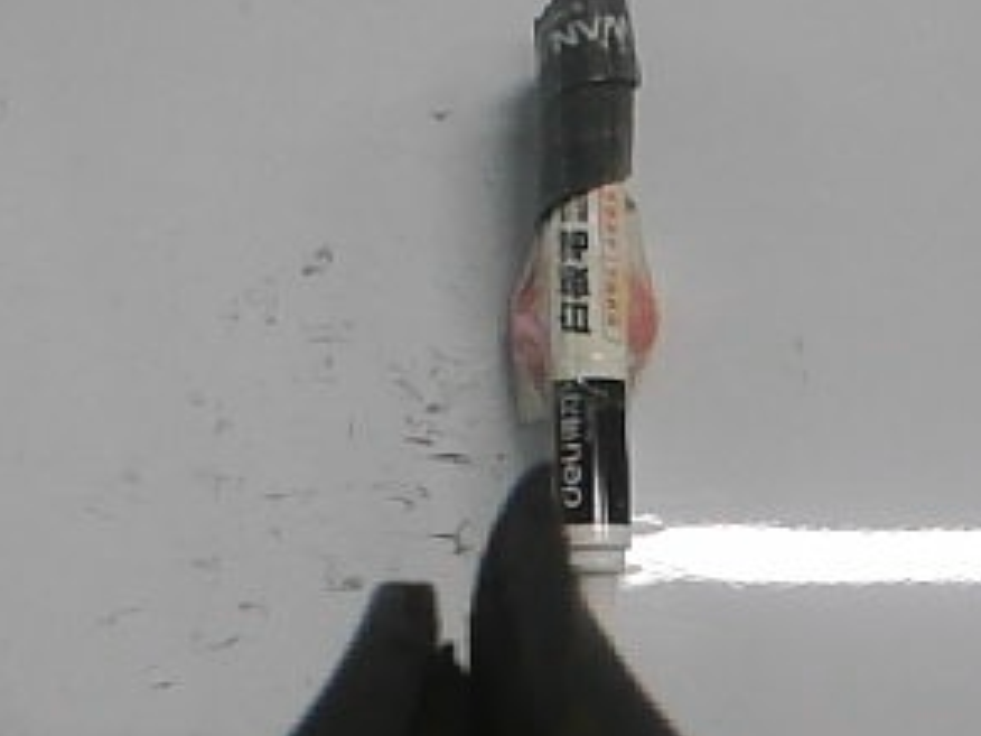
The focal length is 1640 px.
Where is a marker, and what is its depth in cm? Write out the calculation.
Pixel: (582, 310)
Edge pixels: (522, 280), (650, 280)
Apparent span = 650 − 522 = 128 px
True span ≈ 2.5 cm
Depth = focal length × true span ÷ apparent span = 1640 × 2.5 ÷ 128 = 32.0 cm
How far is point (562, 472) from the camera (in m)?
0.314
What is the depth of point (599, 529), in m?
0.309
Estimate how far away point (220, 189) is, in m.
0.350
